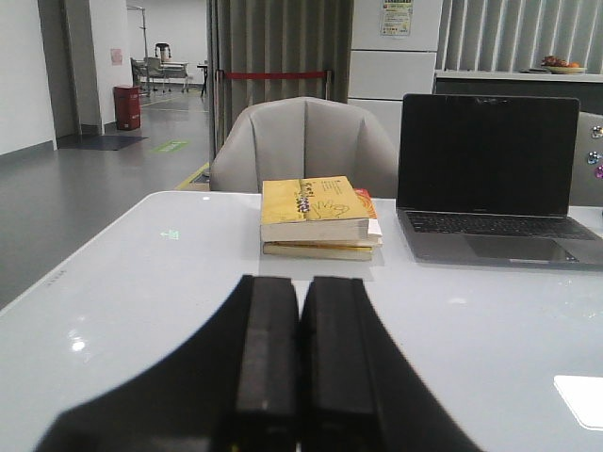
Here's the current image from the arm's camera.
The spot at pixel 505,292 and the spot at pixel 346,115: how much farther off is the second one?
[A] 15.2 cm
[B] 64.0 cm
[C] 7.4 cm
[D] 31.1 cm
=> B
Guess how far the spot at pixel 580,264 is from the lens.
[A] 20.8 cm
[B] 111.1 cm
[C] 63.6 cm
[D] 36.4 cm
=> C
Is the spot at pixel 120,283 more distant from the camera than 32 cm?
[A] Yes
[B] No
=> A
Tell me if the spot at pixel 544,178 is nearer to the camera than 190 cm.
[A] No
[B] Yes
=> B
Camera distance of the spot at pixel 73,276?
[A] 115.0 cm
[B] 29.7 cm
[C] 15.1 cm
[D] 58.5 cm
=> D
